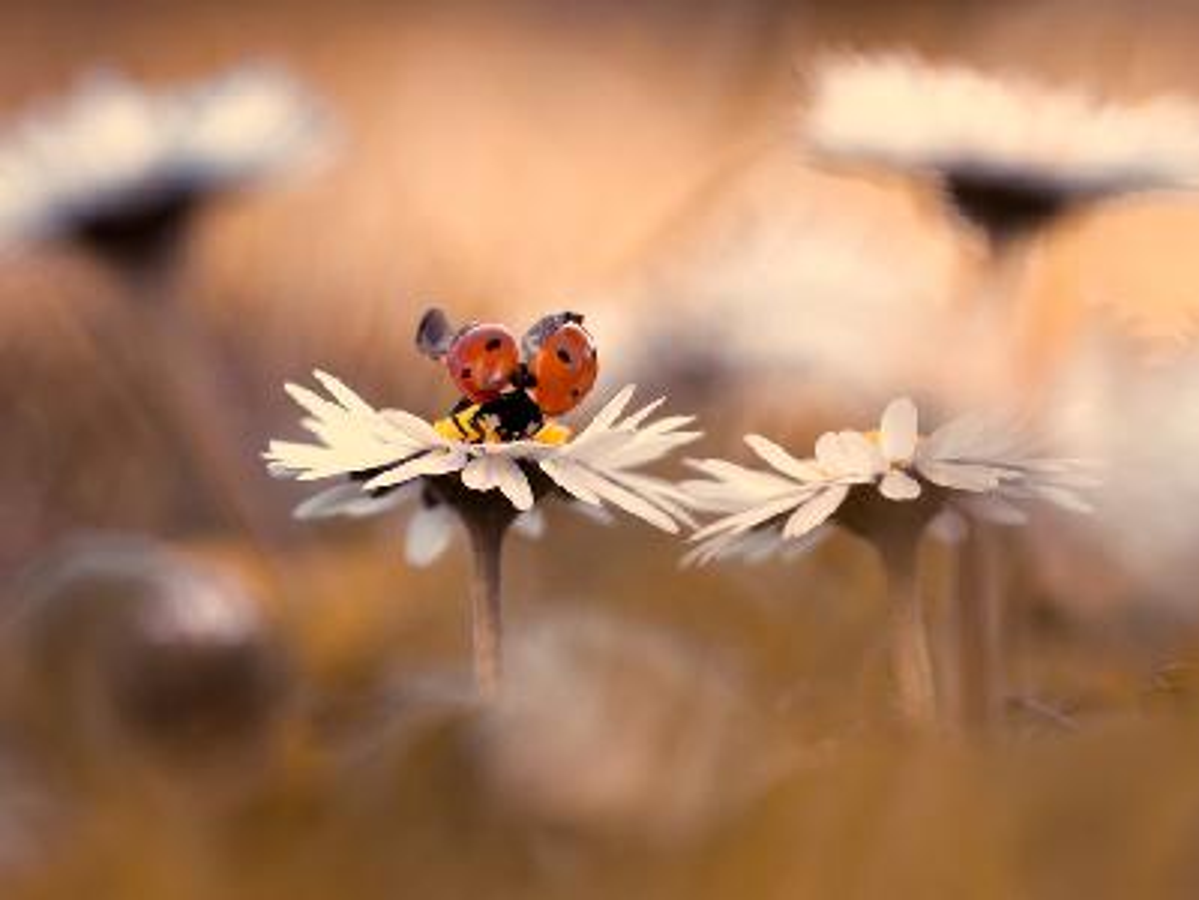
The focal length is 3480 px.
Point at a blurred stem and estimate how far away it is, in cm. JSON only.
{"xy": [981, 634], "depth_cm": 17.6}
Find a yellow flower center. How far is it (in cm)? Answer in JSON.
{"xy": [490, 436], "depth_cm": 17.2}
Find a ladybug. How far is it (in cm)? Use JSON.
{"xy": [511, 373], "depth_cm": 17.2}
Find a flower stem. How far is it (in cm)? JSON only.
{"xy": [487, 592], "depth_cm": 17.6}
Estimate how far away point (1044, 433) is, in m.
0.164
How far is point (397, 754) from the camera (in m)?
0.144
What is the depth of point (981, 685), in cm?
17.1
